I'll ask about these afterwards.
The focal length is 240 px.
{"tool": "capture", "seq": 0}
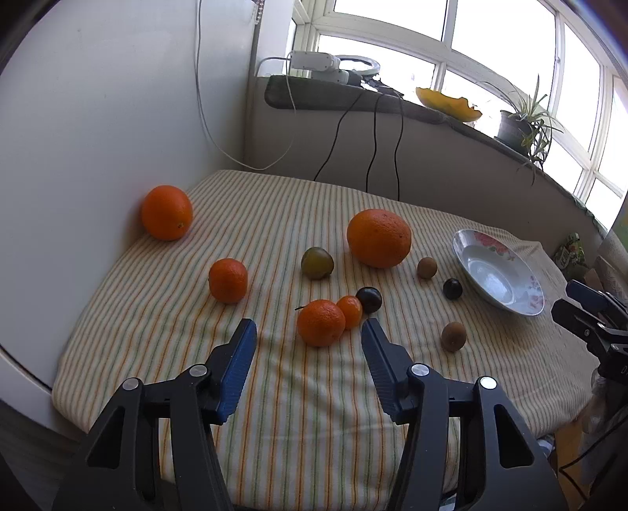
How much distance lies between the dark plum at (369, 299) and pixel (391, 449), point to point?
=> 12.7 cm
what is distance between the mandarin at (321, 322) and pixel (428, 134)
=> 52.0 cm
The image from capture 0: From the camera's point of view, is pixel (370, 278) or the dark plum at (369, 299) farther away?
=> Pixel (370, 278)
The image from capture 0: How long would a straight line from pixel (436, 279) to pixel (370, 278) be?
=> 9.0 cm
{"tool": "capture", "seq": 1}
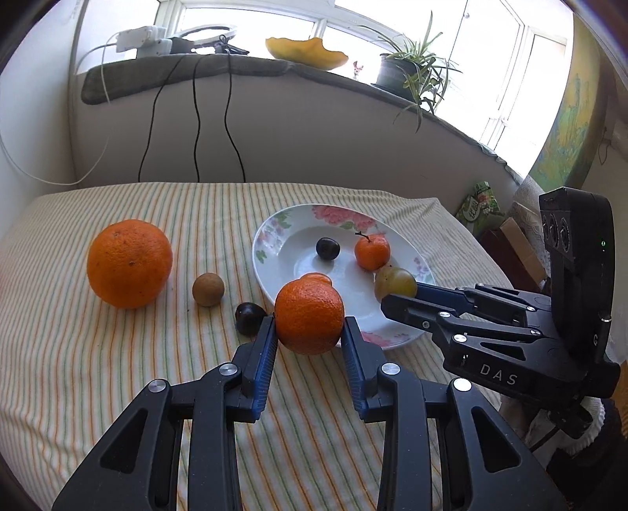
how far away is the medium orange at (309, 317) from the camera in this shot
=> 10.4 cm
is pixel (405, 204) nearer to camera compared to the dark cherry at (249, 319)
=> No
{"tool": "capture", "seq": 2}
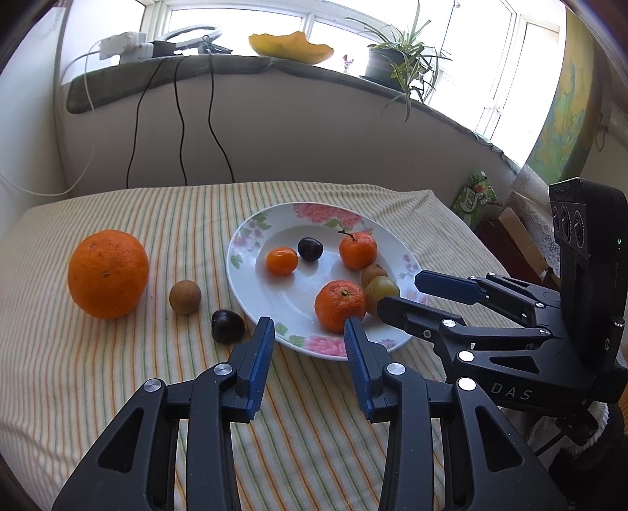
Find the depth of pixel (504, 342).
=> 8.0 cm
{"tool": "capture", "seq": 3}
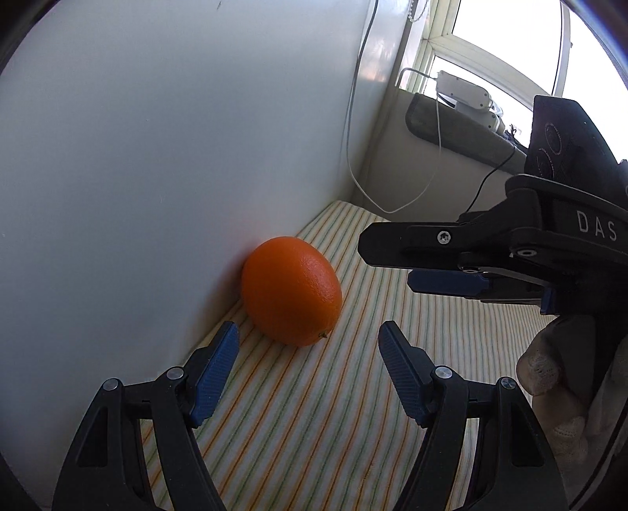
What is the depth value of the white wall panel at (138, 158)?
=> 4.9 cm
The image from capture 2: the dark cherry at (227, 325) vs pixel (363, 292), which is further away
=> Pixel (363, 292)
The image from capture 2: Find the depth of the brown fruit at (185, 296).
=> 15.8 cm
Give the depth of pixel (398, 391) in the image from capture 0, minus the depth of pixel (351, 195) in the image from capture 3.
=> -35.6 cm
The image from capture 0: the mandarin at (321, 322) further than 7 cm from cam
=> Yes
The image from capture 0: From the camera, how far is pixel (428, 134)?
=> 45.7 cm
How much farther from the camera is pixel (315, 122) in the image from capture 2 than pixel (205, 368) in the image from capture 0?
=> 36.3 cm
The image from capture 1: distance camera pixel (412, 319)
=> 13.5 cm
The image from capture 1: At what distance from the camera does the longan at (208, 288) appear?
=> 16.7 cm
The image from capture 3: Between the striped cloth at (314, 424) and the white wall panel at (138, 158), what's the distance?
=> 15.3 cm
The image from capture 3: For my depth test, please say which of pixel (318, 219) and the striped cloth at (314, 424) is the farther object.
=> Pixel (318, 219)
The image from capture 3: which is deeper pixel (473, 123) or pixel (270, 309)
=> Pixel (473, 123)
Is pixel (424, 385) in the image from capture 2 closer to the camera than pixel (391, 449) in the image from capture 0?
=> Yes
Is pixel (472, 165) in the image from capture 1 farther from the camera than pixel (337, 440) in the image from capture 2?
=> Yes
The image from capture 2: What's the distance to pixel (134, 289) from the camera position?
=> 13.6 cm
